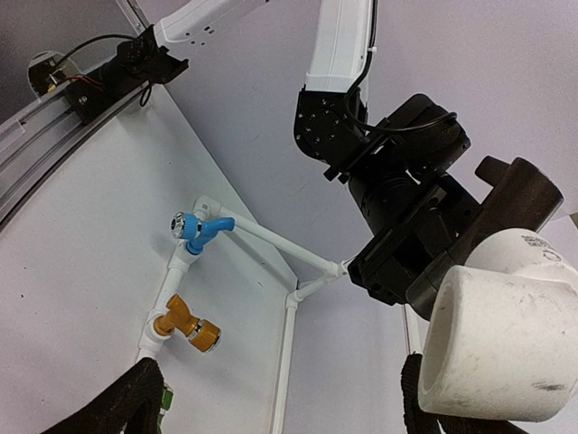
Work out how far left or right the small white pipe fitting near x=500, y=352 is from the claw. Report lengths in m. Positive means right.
+0.048

